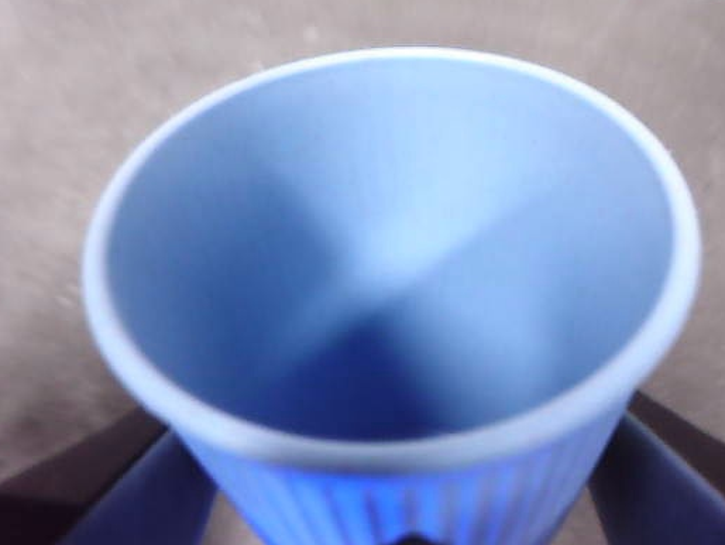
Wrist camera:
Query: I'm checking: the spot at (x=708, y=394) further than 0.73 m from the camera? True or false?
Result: False.
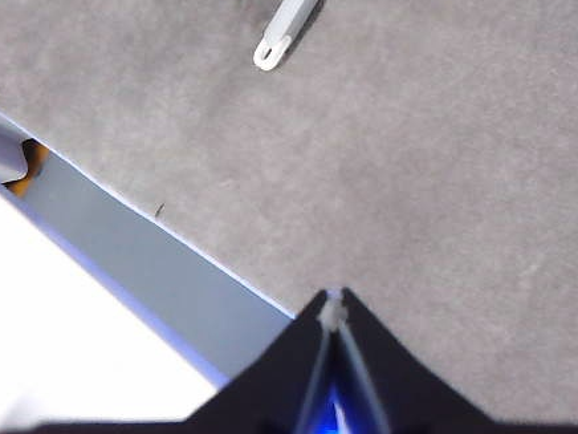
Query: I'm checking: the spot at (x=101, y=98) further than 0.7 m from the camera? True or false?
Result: False.
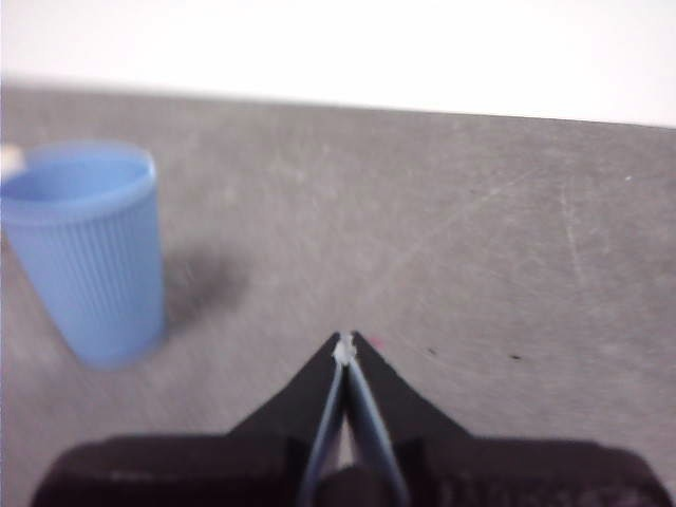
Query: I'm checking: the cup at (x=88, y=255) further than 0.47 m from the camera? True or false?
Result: False.
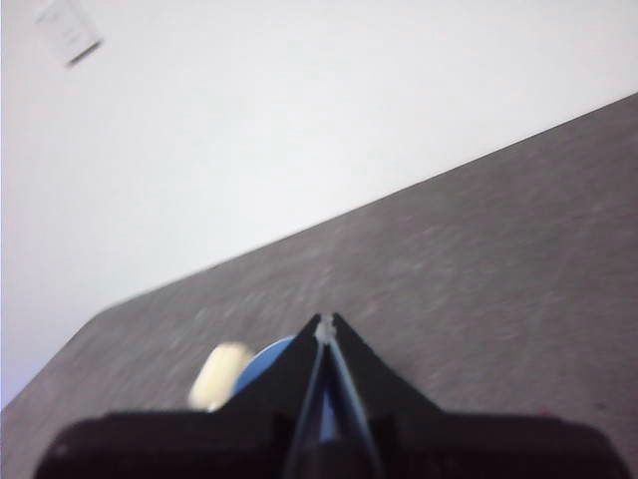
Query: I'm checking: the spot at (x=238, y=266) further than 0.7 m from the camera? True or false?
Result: True.
